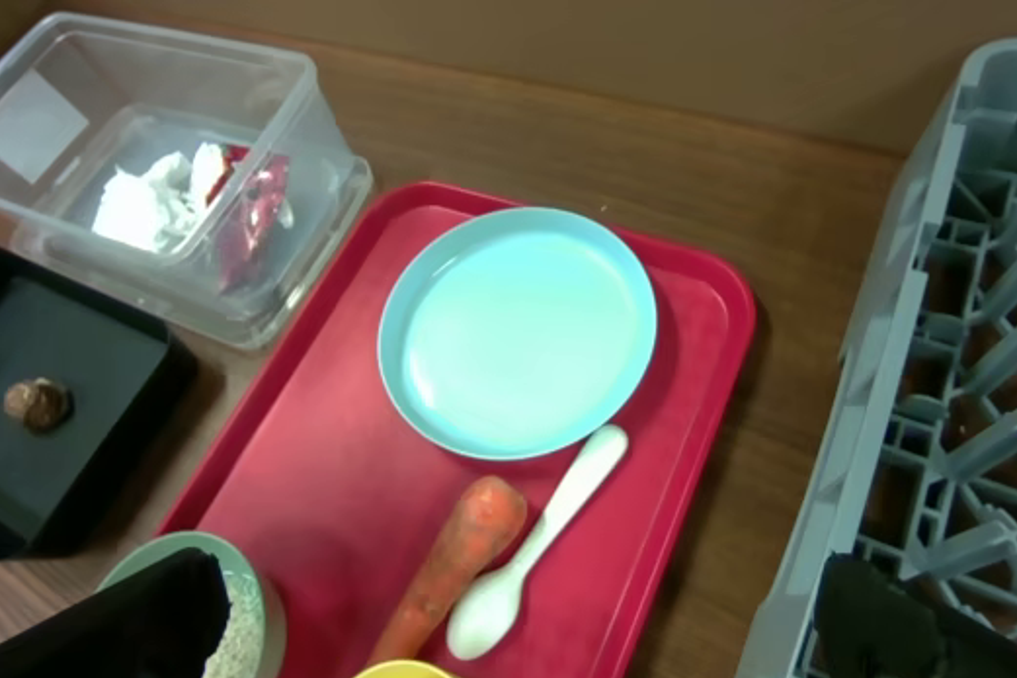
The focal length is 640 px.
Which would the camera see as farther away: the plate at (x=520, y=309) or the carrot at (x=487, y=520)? The plate
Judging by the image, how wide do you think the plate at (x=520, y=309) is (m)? About 0.183 m
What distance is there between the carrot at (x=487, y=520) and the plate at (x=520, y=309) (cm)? About 15.3 cm
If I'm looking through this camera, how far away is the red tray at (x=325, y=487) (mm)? About 411 mm
